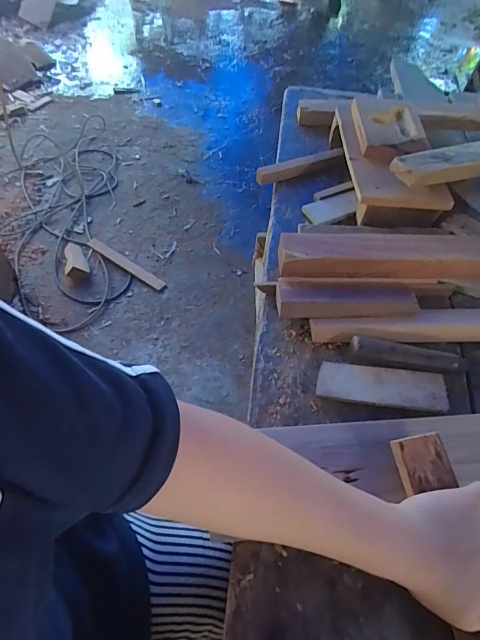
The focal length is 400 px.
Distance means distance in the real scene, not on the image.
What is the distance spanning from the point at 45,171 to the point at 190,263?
0.916m

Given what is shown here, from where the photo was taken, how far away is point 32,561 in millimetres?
216

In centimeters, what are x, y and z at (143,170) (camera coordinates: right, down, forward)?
(-46.1, -71.9, 190.5)

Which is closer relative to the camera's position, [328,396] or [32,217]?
[328,396]

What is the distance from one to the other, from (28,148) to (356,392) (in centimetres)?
202.8

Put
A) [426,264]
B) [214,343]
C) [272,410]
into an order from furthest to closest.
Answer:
1. [214,343]
2. [426,264]
3. [272,410]

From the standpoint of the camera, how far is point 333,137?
775 mm

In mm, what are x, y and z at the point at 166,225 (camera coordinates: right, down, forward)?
(-308, -396, 1666)

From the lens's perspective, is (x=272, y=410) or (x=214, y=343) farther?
(x=214, y=343)

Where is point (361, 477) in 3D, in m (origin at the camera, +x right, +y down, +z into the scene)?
(0.120, 0.155, 0.392)

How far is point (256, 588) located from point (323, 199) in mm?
569

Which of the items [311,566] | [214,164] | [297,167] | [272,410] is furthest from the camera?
[214,164]

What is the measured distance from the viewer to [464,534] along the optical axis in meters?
0.325

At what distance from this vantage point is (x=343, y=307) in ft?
1.730

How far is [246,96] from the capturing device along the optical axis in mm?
2542

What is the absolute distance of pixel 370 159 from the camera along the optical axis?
0.659 metres

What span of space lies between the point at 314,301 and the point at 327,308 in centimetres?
2.1

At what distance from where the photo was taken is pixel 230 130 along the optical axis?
7.385 ft

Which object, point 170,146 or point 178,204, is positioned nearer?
point 178,204

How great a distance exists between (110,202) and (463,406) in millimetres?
1633

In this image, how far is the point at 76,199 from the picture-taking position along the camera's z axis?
1.678 metres

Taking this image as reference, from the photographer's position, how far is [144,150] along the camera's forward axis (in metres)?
2.034

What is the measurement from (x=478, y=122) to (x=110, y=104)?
2.100 meters
